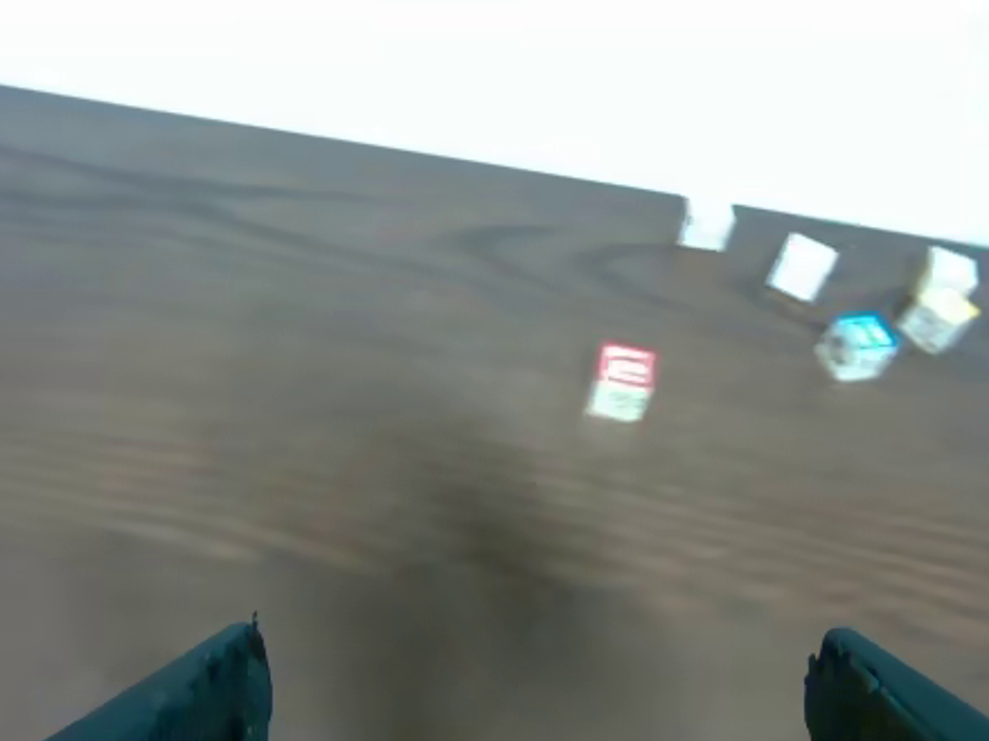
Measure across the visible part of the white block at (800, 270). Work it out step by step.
Physical span ≈ 4.0 cm
Opposite edges: (789, 293), (815, 241)
Apparent span = √((815 - 789)² + (293 - 241)²) = 58 px
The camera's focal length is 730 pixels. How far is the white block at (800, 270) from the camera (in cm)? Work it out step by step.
Distance from the camera = focal length × physical span / apparent span = 730 × 4.0 / 58 = 50.3 cm
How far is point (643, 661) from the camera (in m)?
0.335
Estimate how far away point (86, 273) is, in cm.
42.9
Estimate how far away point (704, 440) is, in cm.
42.2
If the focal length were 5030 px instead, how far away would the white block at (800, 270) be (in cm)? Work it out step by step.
Distance from the camera = focal length × physical span / apparent span = 5030 × 4.0 / 58 = 346.9 cm
